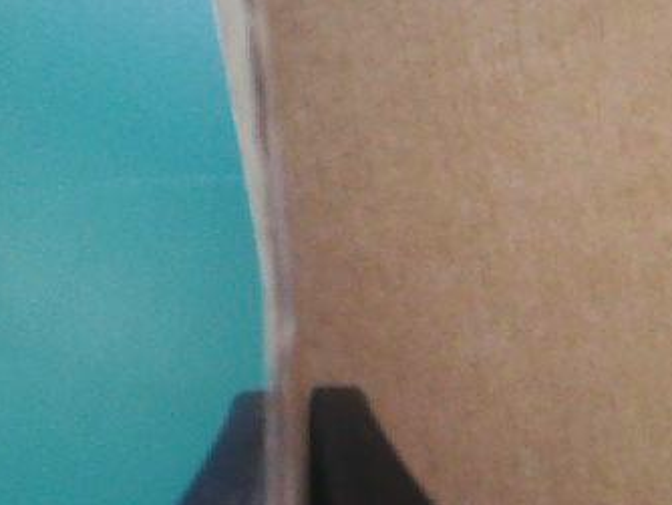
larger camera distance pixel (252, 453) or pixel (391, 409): pixel (391, 409)
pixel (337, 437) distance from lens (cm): 10.3
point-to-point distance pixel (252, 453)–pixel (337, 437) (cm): 0.9
